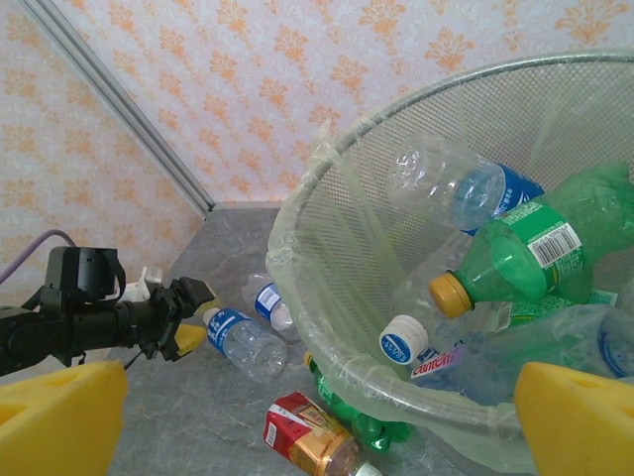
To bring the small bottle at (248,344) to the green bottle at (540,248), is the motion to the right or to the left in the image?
Right
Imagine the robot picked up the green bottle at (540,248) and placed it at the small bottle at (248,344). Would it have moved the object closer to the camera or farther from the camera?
Farther
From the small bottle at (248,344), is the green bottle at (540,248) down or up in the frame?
Up
